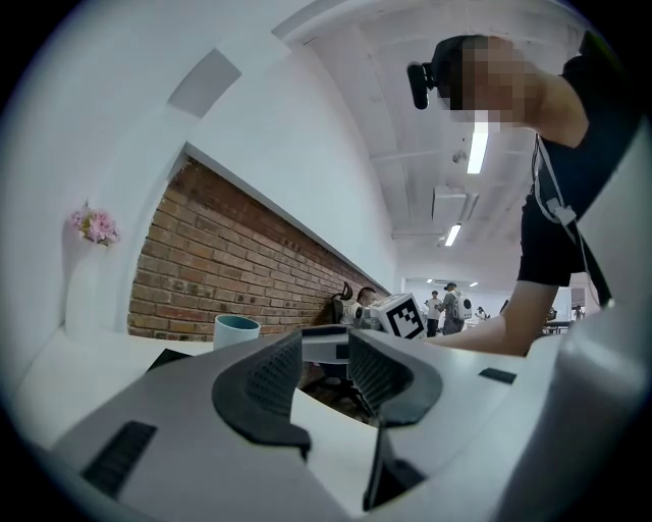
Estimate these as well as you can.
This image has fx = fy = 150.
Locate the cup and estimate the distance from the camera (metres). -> column 236, row 330, 0.20 metres
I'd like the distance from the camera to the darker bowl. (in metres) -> not in frame
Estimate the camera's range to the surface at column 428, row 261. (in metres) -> approximately 4.14 metres
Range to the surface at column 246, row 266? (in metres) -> approximately 0.74 metres
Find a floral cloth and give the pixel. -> no floral cloth in view
